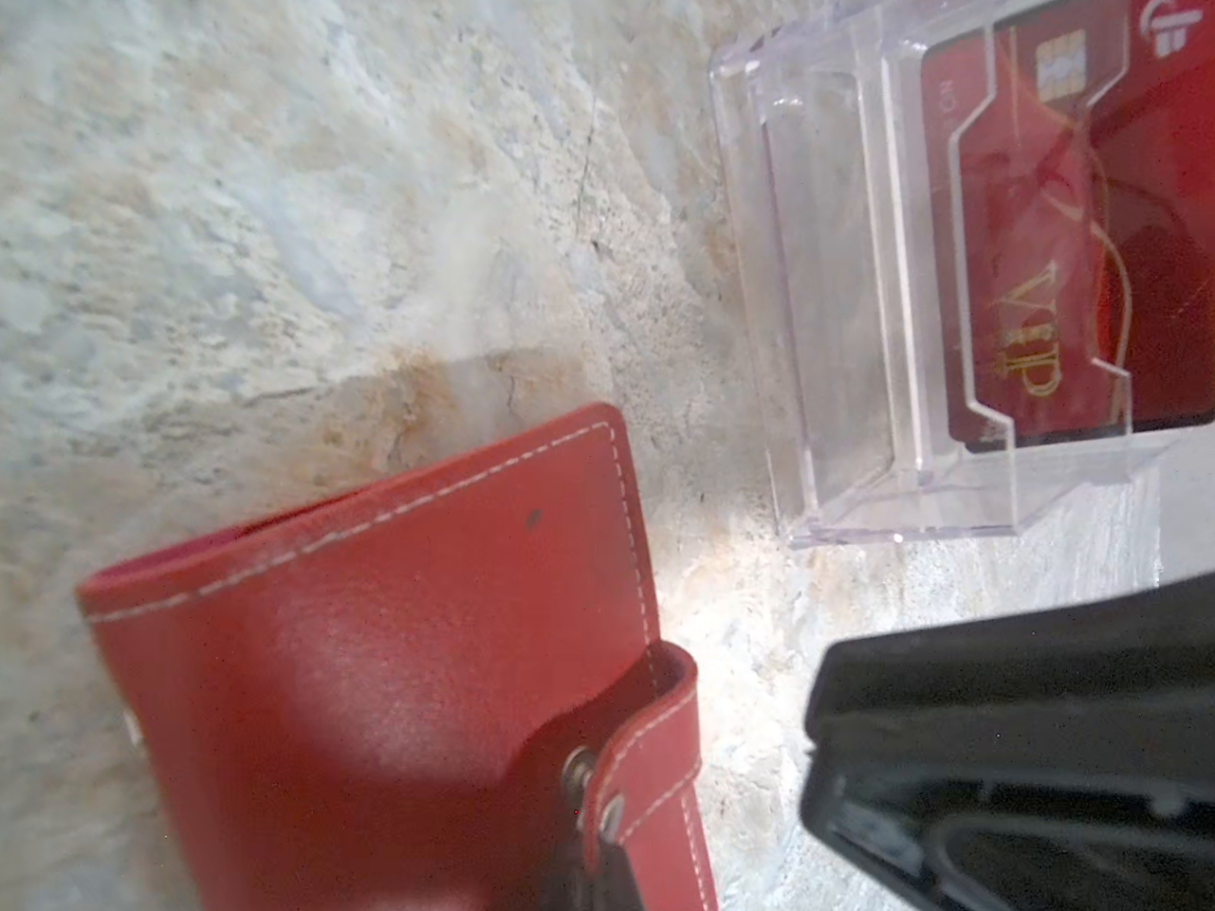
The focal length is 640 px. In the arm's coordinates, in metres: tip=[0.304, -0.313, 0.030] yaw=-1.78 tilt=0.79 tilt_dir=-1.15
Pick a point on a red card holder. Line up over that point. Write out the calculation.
Red card holder: pixel (393, 691)
Going straight down, the gripper lands at: (537, 841)
Offset right in the picture ≈ -0.025 m
Offset up in the picture ≈ 0.027 m
Picture right, in the arm's axes = (cos(yaw), sin(yaw)) = (cos(-1.78), sin(-1.78)) = (-0.208, -0.978)
Picture up, in the arm's axes = (-sin(yaw), cos(yaw)) = (0.978, -0.208)
Move = offset right · picture right + offset up · picture up = -0.025 · (-0.208, -0.978) + 0.027 · (0.978, -0.208) = (0.032, 0.019) m
Goal = tip + move = (0.304, -0.313) + (0.032, 0.019) = (0.336, -0.294) m
Length of the move = √(0.032² + 0.019²) = 0.037 m
Already lined up (within 0.02 m)? 0.037 ≥ 0.02, so no
